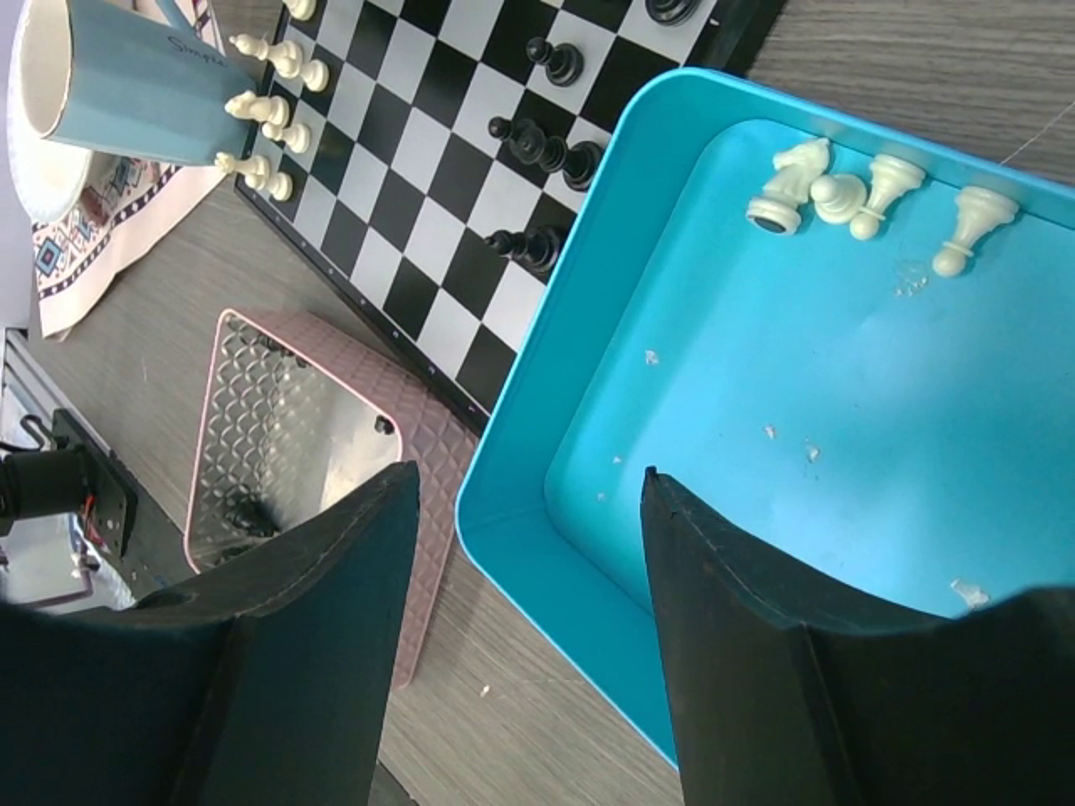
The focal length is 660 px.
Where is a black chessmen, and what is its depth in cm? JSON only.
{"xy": [561, 59], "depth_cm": 24.9}
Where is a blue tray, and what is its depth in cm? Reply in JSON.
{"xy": [718, 351], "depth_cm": 24.3}
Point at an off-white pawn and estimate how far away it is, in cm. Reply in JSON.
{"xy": [983, 209], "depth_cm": 18.0}
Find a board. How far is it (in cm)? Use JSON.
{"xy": [405, 180], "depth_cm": 32.1}
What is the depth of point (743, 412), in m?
0.238
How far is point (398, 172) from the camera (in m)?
0.323
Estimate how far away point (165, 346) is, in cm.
53.3
